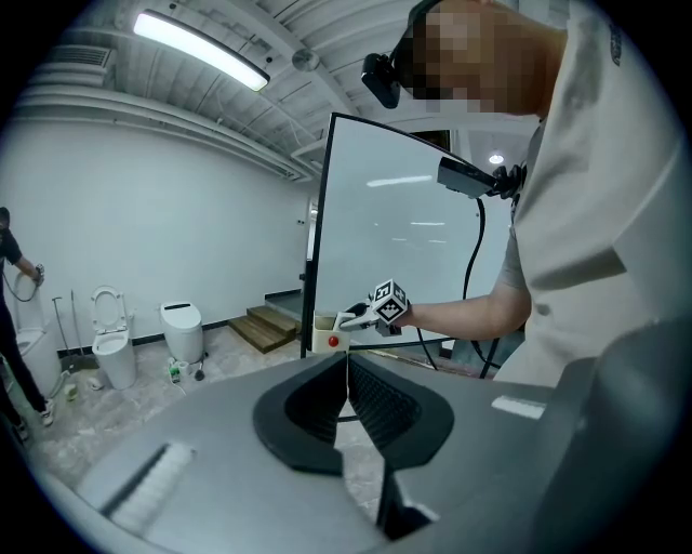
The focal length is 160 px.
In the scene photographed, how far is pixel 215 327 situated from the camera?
1.95 meters

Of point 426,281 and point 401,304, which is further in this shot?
point 426,281

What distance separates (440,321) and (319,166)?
9.354ft

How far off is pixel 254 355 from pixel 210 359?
49.4cm

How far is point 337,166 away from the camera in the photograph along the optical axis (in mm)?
500

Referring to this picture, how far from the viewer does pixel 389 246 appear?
57.6cm

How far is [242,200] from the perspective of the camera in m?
2.12

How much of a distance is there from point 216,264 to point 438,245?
2560 mm

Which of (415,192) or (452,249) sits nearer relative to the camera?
(415,192)

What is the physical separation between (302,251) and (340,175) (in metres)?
3.00

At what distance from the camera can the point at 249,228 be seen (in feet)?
7.55

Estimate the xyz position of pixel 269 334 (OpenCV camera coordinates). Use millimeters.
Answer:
(-967, 763, 1910)

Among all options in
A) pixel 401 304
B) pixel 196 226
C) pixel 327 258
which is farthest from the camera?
pixel 196 226

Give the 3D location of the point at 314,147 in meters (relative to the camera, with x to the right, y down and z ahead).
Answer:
(-0.420, -1.714, 1.842)

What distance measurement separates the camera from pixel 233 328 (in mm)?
2019

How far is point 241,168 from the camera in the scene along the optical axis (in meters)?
1.97

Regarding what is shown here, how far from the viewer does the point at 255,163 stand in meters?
2.14

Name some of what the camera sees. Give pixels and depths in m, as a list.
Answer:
- box (324, 329): 0.485 m
